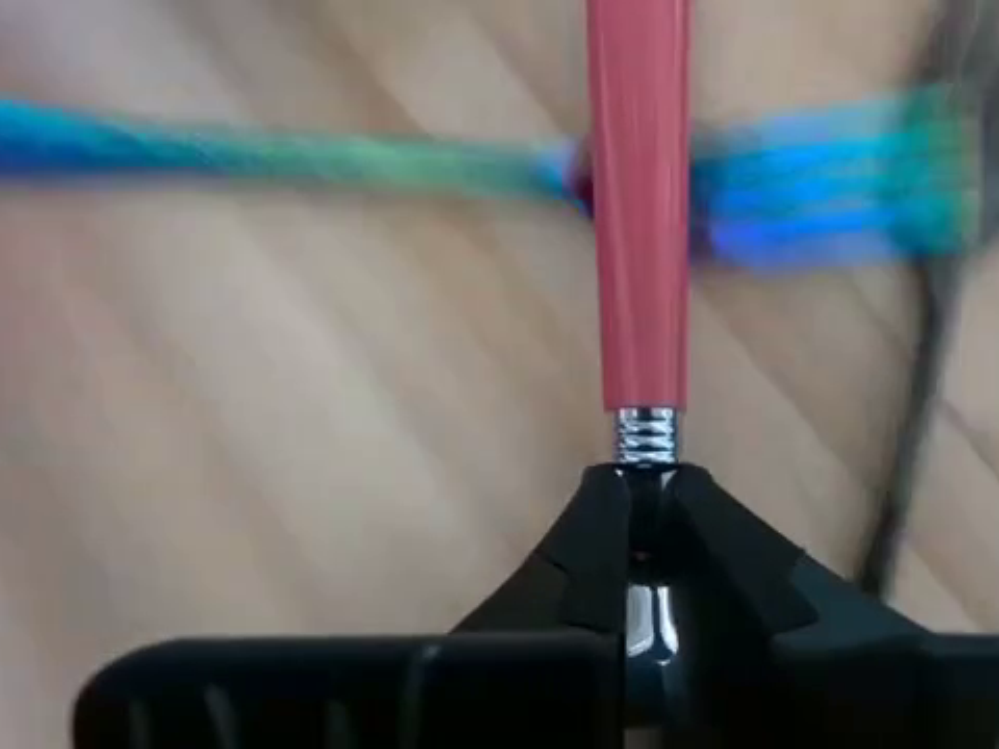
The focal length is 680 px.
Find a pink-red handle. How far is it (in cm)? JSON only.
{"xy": [652, 184], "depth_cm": 10.2}
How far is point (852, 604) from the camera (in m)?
0.064
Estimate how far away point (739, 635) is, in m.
0.069
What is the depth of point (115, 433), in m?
0.135
